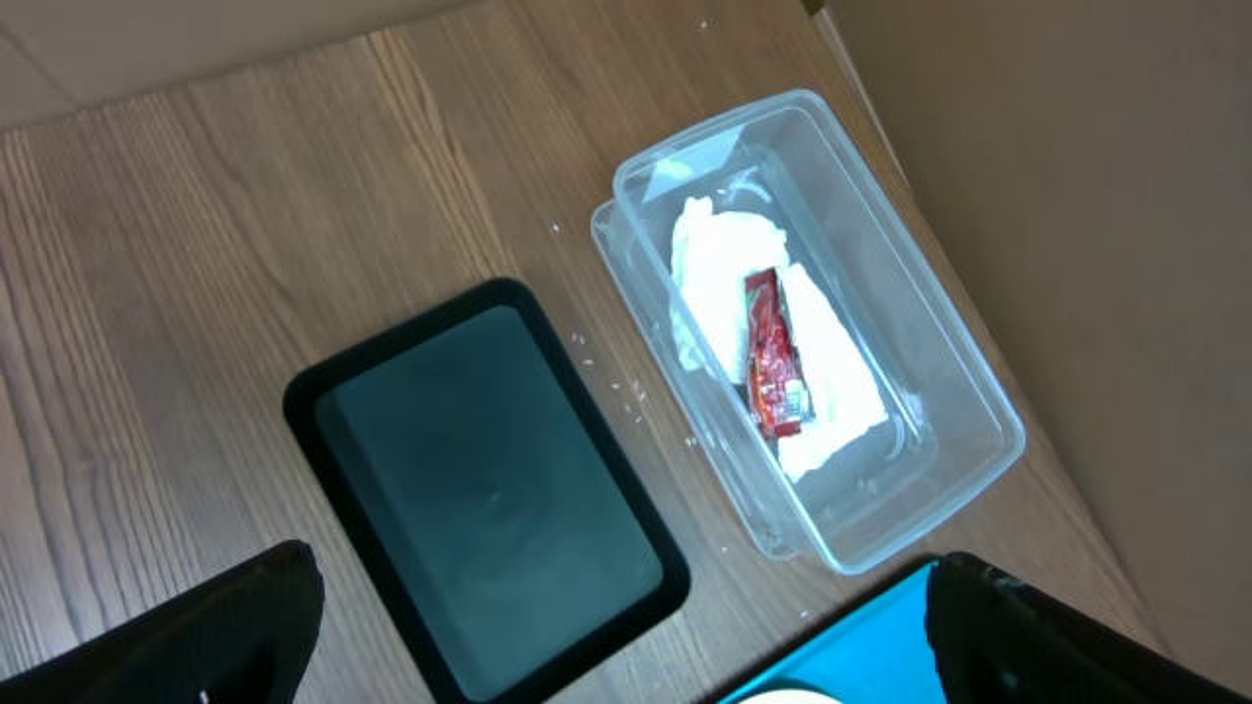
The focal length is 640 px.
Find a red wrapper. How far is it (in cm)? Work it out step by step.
Position in the image: (779, 403)
Endpoints: (747, 279), (788, 434)
Apparent size = √((788 − 747)² + (434 − 279)²) = 160 px
Actual size ≈ 12.8 cm
Distance from the camera = focal length × actual size ÷ apparent size = 640 × 12.8 ÷ 160 = 51.2 cm
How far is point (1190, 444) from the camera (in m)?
0.47
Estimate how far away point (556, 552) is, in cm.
46.6
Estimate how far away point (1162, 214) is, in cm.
41.9
